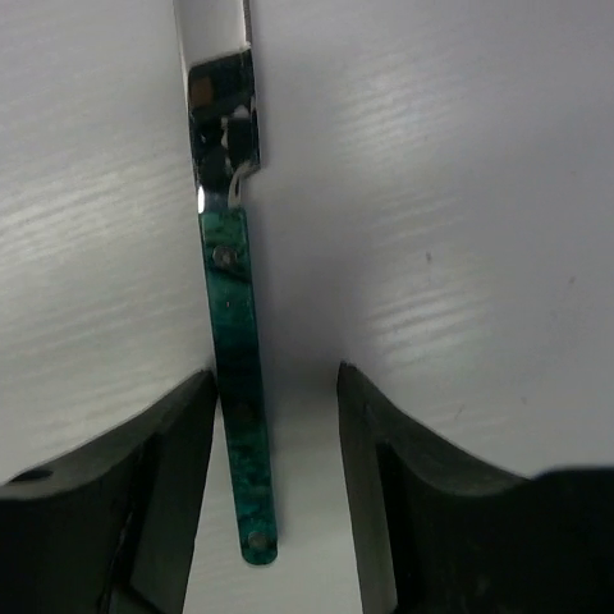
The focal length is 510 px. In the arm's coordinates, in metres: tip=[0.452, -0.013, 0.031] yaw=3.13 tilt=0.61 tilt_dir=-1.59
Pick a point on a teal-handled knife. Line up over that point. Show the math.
Teal-handled knife: pixel (215, 26)
Spot straight below the gripper: (275, 372)
Error right in the image ≈ -0.012 m
Error up in the image ≈ 0.092 m
Image right, in the arm's axes = (cos(yaw), sin(yaw)) = (cos(3.13), sin(3.13)) = (-1.000, 0.012)
Image up, in the arm's axes = (-sin(yaw), cos(yaw)) = (-0.012, -1.000)
Move = error right * image right + error up * image up = -0.012 * (-1.000, 0.012) + 0.092 * (-0.012, -1.000) = (0.011, -0.092) m
New position = tip + move = (0.452, -0.013) + (0.011, -0.092) = (0.463, -0.105) m
Length of the move = sqrt(0.011^2 + (-0.092)^2) = 0.093 m
Lined up before the move (within 0.02 m)? 0.093 >= 0.02, so no
